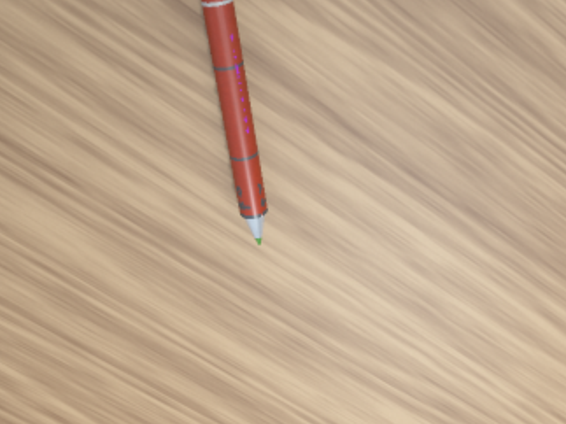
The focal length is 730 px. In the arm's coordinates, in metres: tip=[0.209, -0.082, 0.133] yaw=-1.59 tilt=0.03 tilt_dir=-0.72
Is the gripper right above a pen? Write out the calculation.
Pen: pixel (219, 18)
Spot straight below the gripper: (230, 61)
Offset right in the picture ≈ -0.002 m
Offset up in the picture ≈ 0.011 m
Picture right, in the arm's axes = (cos(yaw), sin(yaw)) = (cos(-1.59), sin(-1.59)) = (-0.019, -1.000)
Picture up, in the arm's axes = (-sin(yaw), cos(yaw)) = (1.000, -0.019)
Move = offset right × picture right + offset up × picture up = -0.002 × (-0.019, -1.000) + 0.011 × (1.000, -0.019) = (0.011, 0.002) m
Target = tip + move = (0.209, -0.082) + (0.011, 0.002) = (0.220, -0.080) m
Distance to move = √(0.011² + 0.002²) = 0.011 m
Lined up (within 0.02 m)? 0.011 < 0.02, so yes
